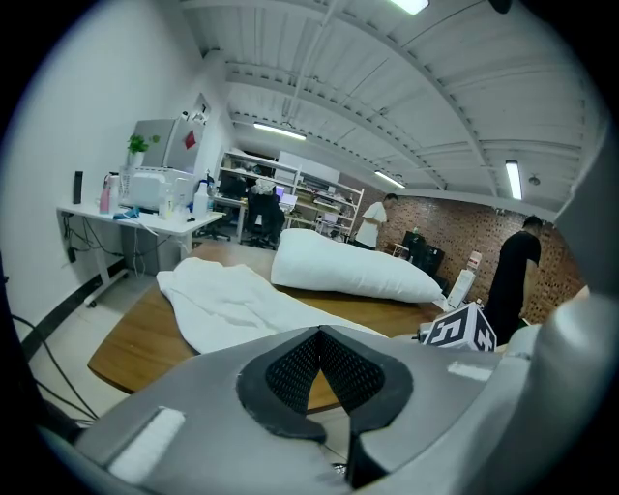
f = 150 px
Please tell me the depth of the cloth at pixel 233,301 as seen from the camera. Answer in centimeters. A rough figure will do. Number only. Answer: 29
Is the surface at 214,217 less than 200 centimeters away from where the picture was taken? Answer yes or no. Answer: yes
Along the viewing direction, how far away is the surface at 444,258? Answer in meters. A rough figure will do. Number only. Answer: 2.97
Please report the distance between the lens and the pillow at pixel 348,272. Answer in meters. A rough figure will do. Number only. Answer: 0.42
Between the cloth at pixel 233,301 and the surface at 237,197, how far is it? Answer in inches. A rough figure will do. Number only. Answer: 140
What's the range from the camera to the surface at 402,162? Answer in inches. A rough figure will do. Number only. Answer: 120
